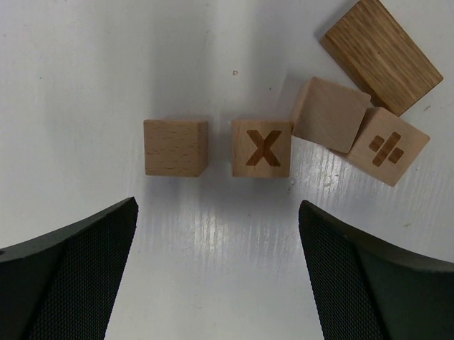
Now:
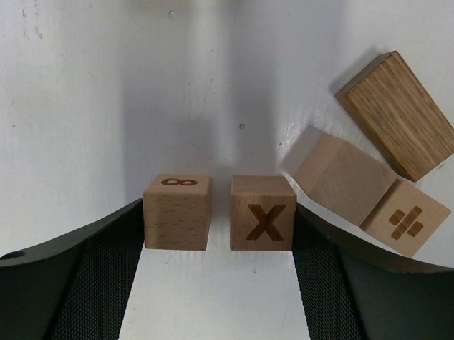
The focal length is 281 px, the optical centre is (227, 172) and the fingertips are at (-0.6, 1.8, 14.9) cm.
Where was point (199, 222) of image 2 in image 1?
[193, 149]
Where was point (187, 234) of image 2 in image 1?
[181, 160]
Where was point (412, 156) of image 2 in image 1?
[392, 91]
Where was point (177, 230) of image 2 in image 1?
[173, 156]
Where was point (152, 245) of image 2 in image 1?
[151, 172]
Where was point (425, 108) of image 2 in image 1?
[402, 44]
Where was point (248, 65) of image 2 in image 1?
[240, 16]
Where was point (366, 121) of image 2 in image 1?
[346, 58]
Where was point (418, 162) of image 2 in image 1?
[399, 97]
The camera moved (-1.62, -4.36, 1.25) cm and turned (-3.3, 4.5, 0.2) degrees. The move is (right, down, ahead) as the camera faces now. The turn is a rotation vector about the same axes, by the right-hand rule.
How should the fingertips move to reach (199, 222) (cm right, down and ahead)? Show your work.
Same point in image 1: (193, 149)
Lens distortion: small
With the camera's turn undone = (193, 149) rotated by (3.3, -4.5, -0.2) degrees = (170, 132)
Parallax in y = 132 - 222 = -90 px
Pixels from centre = 132 - 172 = -40 px
Depth = (focal length * move down - pixels from centre * move ahead) / parallax = (281 * (-4.36) - (-40) * 1.25) / (-90) = (-1225.16 - (-50)) / (-90) = -1175.16 / (-90) = 13.1 cm
Right of the camera = (x - centre x) * depth / focal length = (199 - 227) * 13.1 / 281 = -1.3 cm
Down from the camera = (y - centre y) * depth / focal length = (222 - 172) * 13.1 / 281 = 2.3 cm
Offset = (right, down, depth) - fingertips = (-1.3, 2.3, 13.1) - (-0.6, 1.8, 14.9) = (-0.7, 0.5, -1.8) cm
Is that point where the fingertips would close? maybe
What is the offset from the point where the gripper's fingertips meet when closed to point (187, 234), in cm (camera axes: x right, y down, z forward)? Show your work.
Same point in image 1: (181, 160)
Lens distortion: small
With the camera's turn undone = (181, 160) rotated by (3.3, -4.5, -0.2) degrees = (158, 144)
Parallax in y = 144 - 234 = -90 px
Pixels from centre = 144 - 172 = -28 px
Depth = (focal length * move down - pixels from centre * move ahead) / parallax = (281 * (-4.36) - (-28) * 1.25) / (-90) = (-1225.16 - (-35)) / (-90) = -1190.16 / (-90) = 13.2 cm
Right of the camera = (x - centre x) * depth / focal length = (187 - 227) * 13.2 / 281 = -1.9 cm
Down from the camera = (y - centre y) * depth / focal length = (234 - 172) * 13.2 / 281 = 2.9 cm
Offset = (right, down, depth) - fingertips = (-1.9, 2.9, 13.2) - (-0.6, 1.8, 14.9) = (-1.3, 1.1, -1.7) cm
Is that point where the fingertips would close? yes
